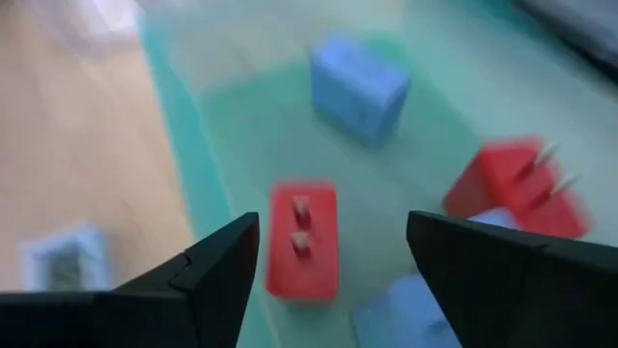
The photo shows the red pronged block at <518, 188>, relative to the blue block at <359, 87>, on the right.
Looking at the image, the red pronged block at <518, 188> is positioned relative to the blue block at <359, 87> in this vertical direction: down.
